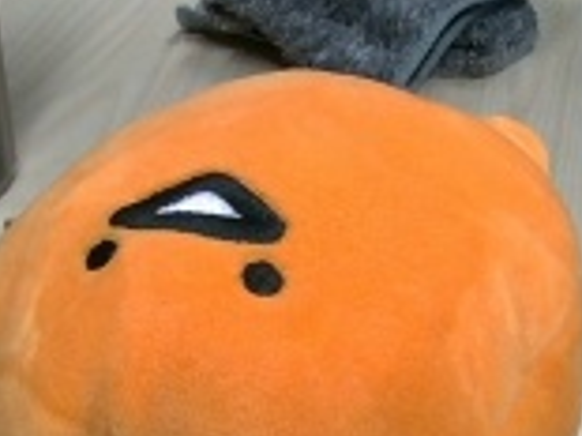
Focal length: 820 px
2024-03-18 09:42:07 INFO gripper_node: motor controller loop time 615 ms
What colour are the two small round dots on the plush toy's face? Black
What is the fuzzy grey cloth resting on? A wood-look surface
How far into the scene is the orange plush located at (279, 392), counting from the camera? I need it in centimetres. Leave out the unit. 10.6
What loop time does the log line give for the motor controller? 615 ms
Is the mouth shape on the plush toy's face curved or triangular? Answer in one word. Triangular
